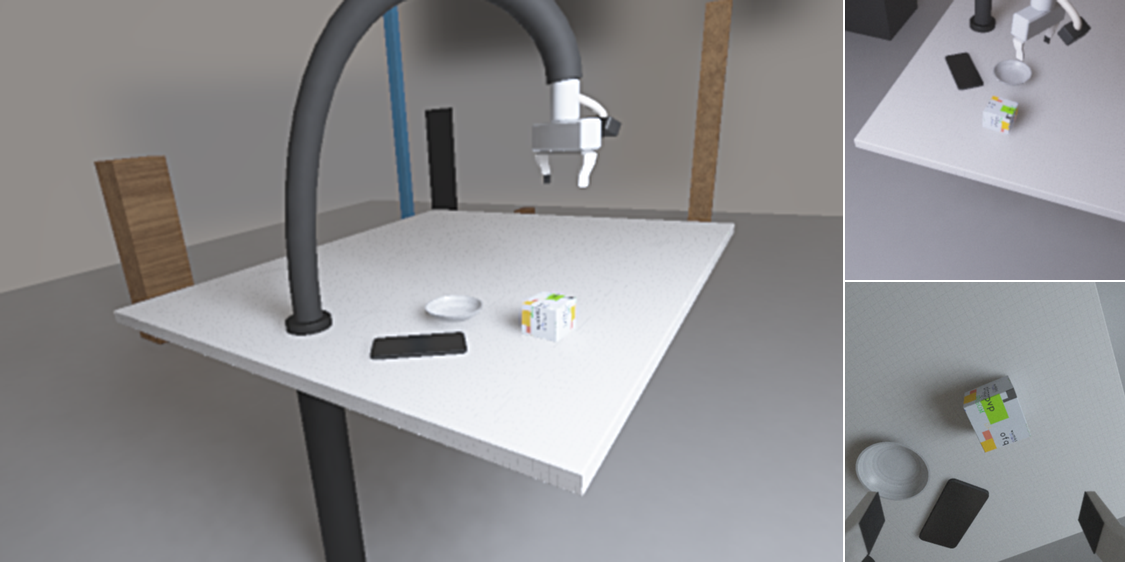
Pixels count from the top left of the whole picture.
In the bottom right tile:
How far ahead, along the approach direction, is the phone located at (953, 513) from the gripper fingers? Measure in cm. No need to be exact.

24 cm.

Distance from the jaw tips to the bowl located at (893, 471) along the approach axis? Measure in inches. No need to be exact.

9 in.

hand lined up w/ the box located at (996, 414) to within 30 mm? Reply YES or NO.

NO.

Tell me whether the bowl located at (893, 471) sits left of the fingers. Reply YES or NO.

YES.

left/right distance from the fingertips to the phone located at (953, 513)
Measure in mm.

50 mm left.

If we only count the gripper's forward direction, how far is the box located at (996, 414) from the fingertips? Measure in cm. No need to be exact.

19 cm.

